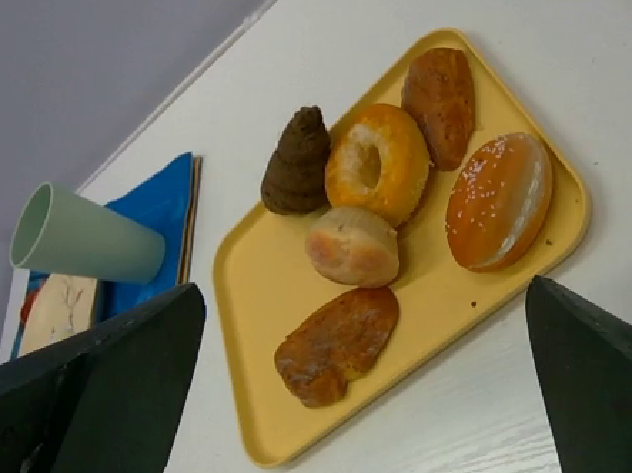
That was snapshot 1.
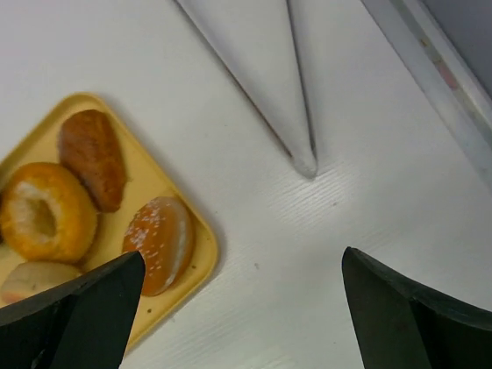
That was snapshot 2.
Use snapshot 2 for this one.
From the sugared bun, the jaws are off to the right as seen in the photo.
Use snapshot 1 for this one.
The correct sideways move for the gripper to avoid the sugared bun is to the left.
